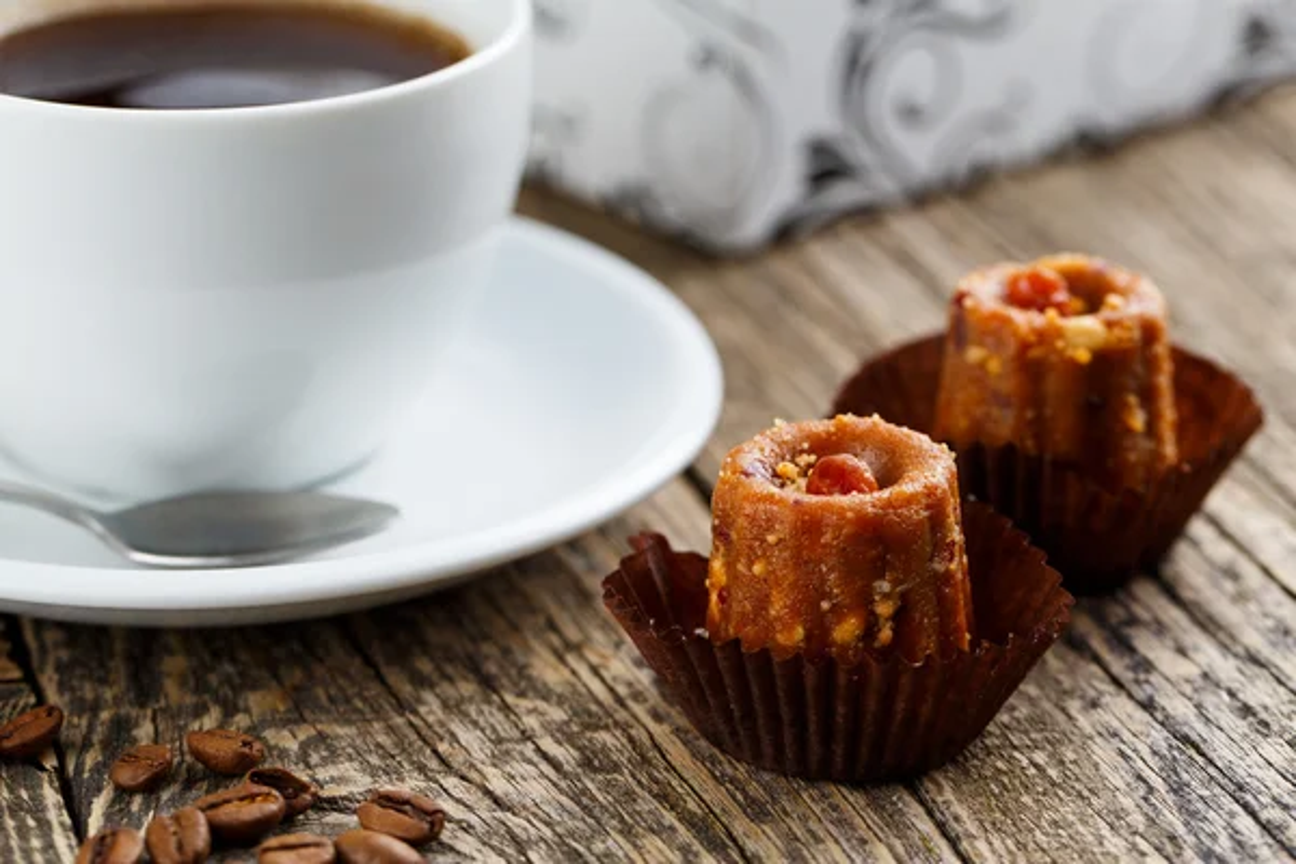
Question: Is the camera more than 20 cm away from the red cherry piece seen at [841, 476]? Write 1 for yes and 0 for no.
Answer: 1

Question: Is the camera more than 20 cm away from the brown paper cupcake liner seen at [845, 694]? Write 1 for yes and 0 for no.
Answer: 1

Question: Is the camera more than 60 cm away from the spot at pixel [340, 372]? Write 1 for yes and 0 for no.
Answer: 0

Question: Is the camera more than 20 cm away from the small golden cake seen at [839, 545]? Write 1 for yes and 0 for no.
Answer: 1

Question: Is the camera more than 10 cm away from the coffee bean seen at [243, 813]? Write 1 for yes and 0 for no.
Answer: 1

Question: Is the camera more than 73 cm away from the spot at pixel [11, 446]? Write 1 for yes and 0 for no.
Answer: 0

